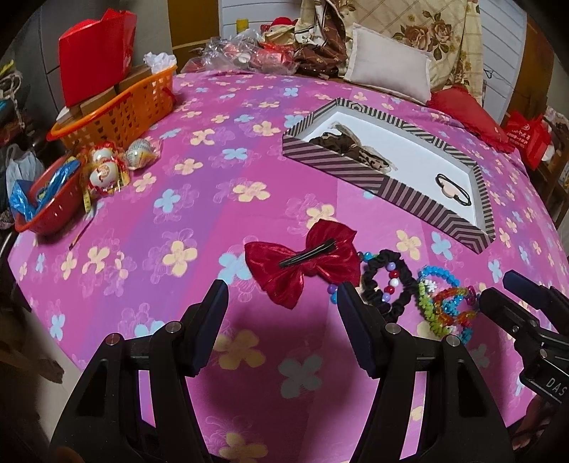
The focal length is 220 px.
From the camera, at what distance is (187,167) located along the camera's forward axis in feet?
0.95

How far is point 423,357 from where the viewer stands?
59 mm

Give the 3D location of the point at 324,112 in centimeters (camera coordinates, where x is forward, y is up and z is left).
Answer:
(36.1, 22.5, -8.0)

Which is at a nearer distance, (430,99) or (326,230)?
(326,230)

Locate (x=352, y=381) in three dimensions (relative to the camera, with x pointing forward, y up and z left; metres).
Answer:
(0.141, -0.120, -0.057)

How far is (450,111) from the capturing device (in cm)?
55.4

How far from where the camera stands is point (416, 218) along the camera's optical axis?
245 millimetres

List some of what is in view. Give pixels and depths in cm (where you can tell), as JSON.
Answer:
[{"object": "red bow hair clip", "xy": [302, 261], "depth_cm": 18.9}, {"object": "red bowl", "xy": [49, 199]}, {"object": "pink flowered bedspread", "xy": [149, 221], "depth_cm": 23.2}]

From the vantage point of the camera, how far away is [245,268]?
20.2 cm

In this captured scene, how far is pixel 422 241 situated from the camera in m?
0.22

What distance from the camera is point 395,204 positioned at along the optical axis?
25.2 cm

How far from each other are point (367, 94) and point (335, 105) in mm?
233

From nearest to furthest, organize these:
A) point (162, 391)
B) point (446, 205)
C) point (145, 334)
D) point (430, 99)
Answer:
point (162, 391)
point (145, 334)
point (446, 205)
point (430, 99)

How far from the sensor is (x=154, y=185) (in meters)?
0.27

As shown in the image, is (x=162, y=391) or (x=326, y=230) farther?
(x=326, y=230)

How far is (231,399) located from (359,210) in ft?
0.77

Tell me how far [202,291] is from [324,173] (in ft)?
0.69

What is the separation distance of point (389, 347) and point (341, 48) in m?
1.05
